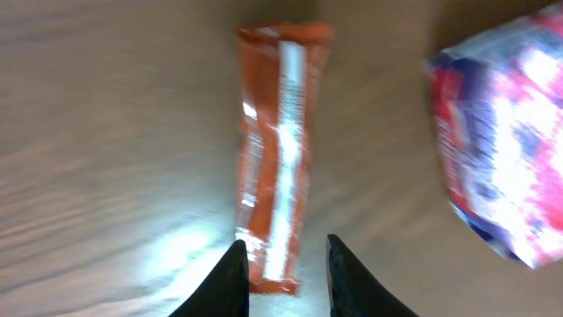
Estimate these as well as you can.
* **the orange packet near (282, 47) observed depth:** 15.5 cm
* **fingertip line-up move for the orange packet:** right: 0.2 cm, then up: 6.1 cm
